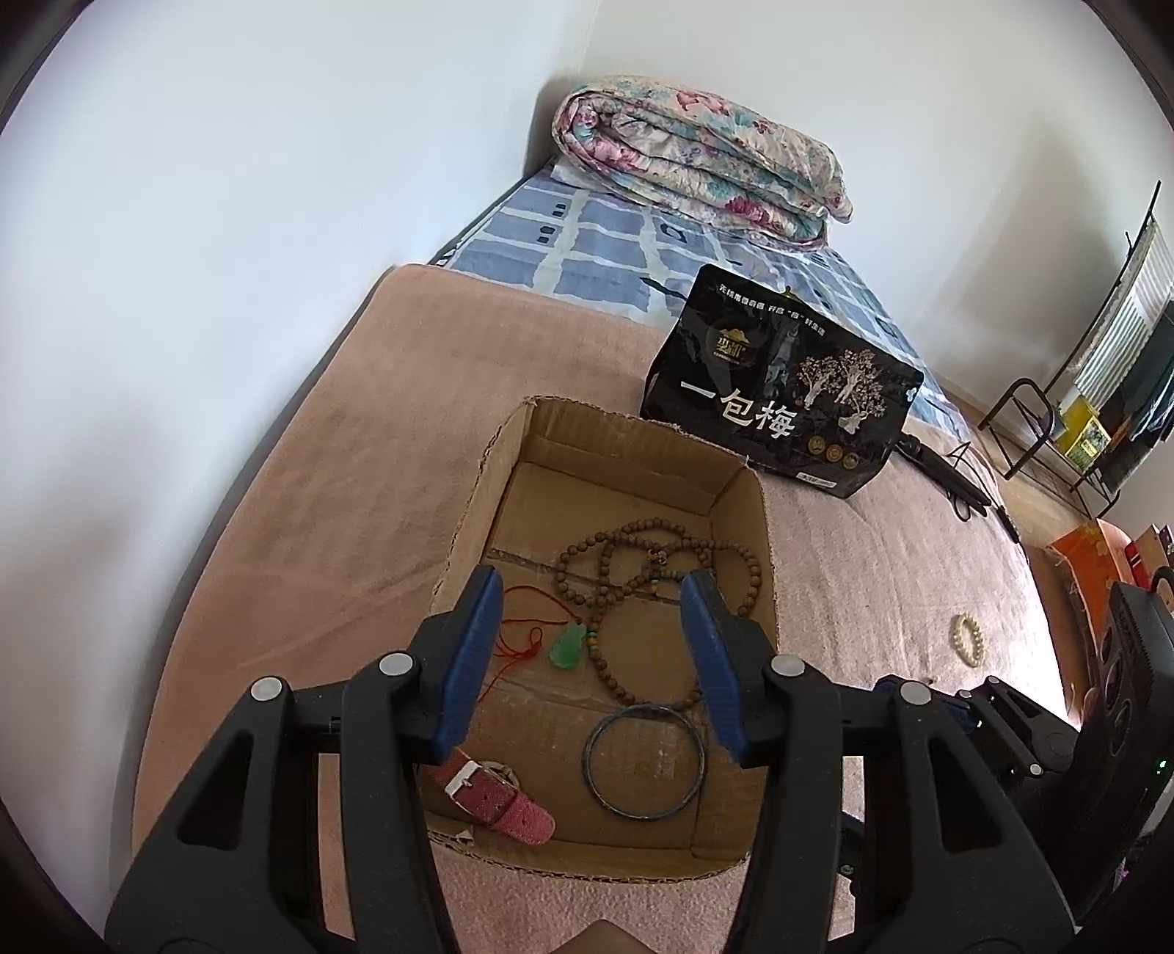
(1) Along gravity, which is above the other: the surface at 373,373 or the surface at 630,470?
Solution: surface at 630,470
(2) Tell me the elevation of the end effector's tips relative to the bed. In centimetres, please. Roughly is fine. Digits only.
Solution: 14
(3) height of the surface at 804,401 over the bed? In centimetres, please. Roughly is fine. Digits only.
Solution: 8
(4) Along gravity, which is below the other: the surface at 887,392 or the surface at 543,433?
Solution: surface at 543,433
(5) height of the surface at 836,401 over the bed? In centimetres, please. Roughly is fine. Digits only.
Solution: 9
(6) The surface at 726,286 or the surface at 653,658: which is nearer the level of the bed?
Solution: surface at 653,658
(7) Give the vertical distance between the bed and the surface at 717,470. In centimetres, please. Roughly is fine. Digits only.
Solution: 5
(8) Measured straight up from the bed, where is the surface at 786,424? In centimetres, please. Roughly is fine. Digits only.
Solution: 5
